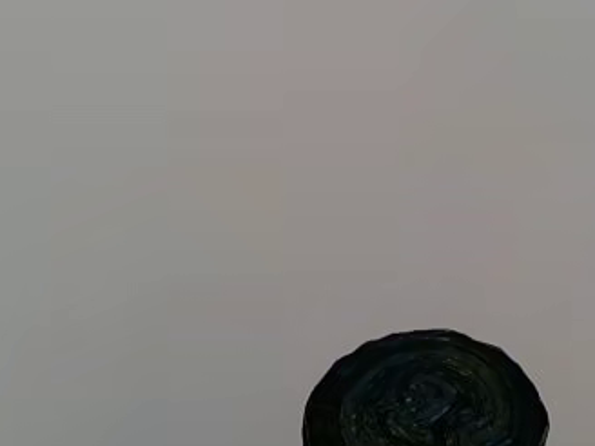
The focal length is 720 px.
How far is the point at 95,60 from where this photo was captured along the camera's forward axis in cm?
42.5

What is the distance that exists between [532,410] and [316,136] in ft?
0.890

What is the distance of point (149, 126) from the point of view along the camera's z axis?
1.372ft

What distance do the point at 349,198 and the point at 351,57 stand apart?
0.071 m

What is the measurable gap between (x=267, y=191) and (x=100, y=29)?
0.433 feet

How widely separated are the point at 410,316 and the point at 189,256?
0.136m

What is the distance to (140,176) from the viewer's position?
428 millimetres

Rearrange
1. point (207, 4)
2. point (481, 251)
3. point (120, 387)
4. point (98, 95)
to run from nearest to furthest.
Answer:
point (481, 251), point (207, 4), point (98, 95), point (120, 387)

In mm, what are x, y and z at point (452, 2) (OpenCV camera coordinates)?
(72, -102, 327)

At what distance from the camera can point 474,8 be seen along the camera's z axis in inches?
12.71

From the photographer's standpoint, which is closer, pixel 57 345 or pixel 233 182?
pixel 233 182

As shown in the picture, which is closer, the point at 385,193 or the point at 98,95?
the point at 385,193

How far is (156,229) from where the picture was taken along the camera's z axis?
431mm

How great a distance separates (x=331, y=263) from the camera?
15.11 inches

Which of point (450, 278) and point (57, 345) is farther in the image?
point (57, 345)

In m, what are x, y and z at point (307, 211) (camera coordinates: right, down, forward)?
(0.006, -0.006, 0.384)

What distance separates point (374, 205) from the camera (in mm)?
366

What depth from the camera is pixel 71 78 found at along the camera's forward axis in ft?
1.426

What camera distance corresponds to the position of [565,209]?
0.321 m

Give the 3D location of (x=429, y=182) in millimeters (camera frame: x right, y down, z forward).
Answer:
(65, -20, 350)

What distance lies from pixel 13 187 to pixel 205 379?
17.1cm

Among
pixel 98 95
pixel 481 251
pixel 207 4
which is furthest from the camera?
pixel 98 95

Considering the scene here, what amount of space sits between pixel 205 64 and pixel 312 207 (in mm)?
95
